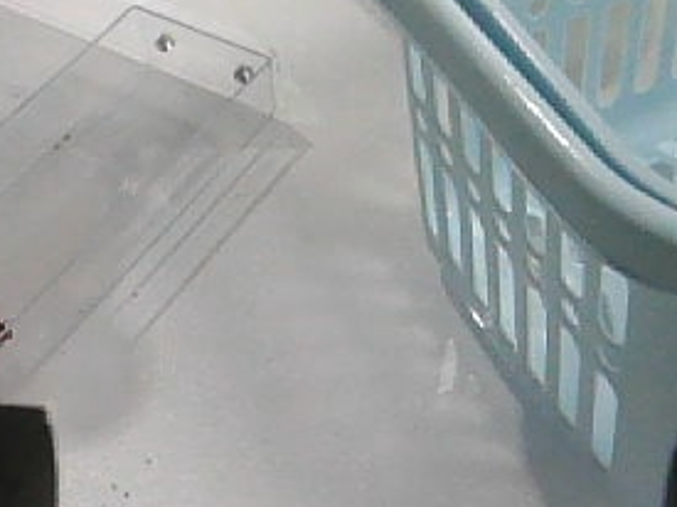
Estimate how far from the lens point (82, 35) is. Measure in mm. A rough figure will do.
603 millimeters

Estimate how far from the lens point (16, 318) is. Measure in mm. A rough figure will do.
489 millimeters

Estimate how far from the lens point (146, 372) is. Measure in mm. A rough figure will do.
468 millimeters

Estimate how far from the lens point (104, 335) is. Measure in mm. A rough figure will do.
481 millimeters

